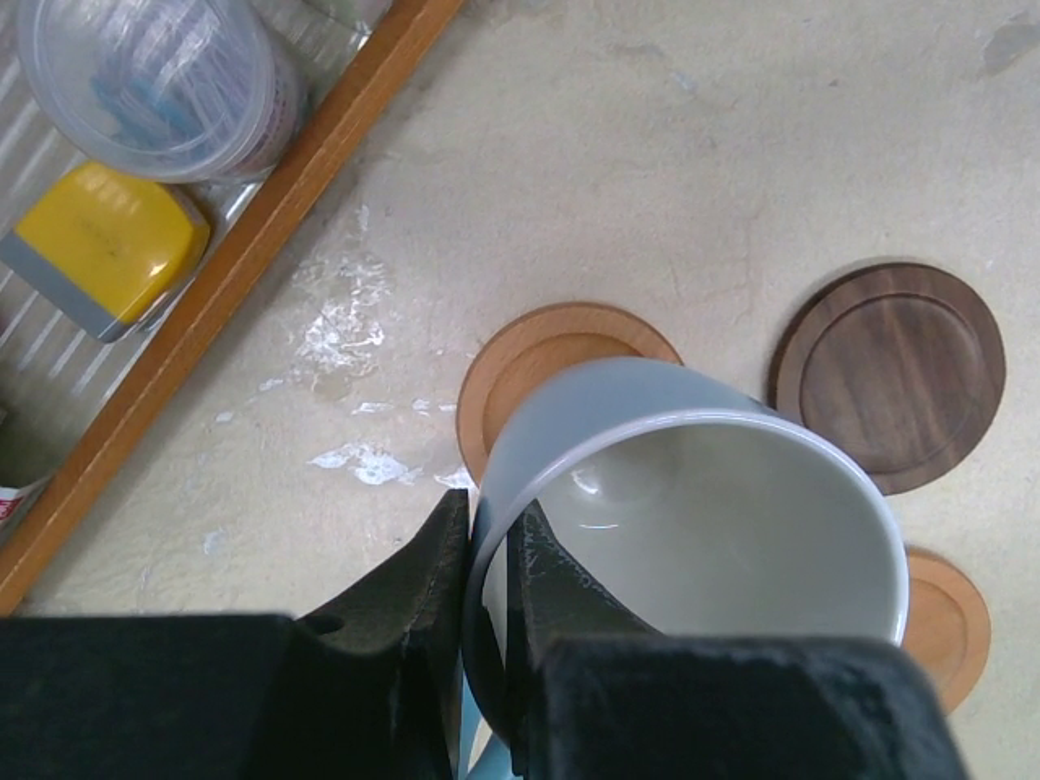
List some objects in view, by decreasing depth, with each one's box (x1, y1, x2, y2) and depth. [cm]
1. dark wooden coaster: [904, 549, 991, 713]; 26.2 cm
2. dark wooden coaster: [770, 263, 1006, 494]; 23.6 cm
3. dark wooden coaster: [457, 302, 681, 483]; 23.0 cm
4. yellow and gray box: [0, 162, 210, 341]; 19.9 cm
5. wooden tray: [0, 0, 463, 614]; 19.0 cm
6. clear plastic container: [18, 0, 307, 182]; 17.3 cm

